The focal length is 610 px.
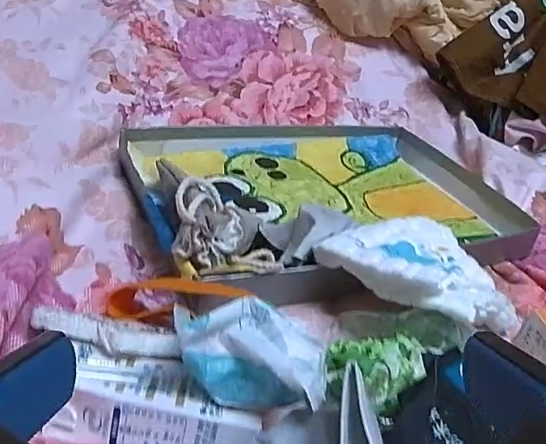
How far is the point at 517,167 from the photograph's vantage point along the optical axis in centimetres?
65.6

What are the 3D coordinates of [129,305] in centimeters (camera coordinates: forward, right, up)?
(36.8, -8.9, -5.2)

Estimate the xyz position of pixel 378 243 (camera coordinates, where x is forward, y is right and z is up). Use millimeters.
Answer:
(431, 75, -15)

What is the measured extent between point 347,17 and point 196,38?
215 mm

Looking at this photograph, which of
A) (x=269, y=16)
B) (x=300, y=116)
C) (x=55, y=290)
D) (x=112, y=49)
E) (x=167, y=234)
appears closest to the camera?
(x=55, y=290)

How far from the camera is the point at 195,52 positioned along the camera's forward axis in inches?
28.97

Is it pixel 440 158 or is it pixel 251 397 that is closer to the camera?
pixel 251 397

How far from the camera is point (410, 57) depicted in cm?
85.9

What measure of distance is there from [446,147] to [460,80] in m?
0.11

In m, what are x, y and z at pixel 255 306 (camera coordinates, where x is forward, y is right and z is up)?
(0.300, -0.009, -0.042)

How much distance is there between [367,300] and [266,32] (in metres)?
0.47

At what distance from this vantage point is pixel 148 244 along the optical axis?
46.3 centimetres

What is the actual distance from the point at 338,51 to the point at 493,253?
15.91 inches

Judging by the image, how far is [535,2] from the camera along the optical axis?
30.73 inches

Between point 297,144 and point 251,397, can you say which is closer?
point 251,397

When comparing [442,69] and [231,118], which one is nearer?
[231,118]

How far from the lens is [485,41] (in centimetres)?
78.0

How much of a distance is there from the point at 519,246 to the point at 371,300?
0.619ft

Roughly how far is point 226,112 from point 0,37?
0.925 feet

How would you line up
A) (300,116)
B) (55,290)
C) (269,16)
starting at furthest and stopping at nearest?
(269,16) → (300,116) → (55,290)

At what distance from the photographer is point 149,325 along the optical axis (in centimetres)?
35.9

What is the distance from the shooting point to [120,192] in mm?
517

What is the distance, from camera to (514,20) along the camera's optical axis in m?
0.77
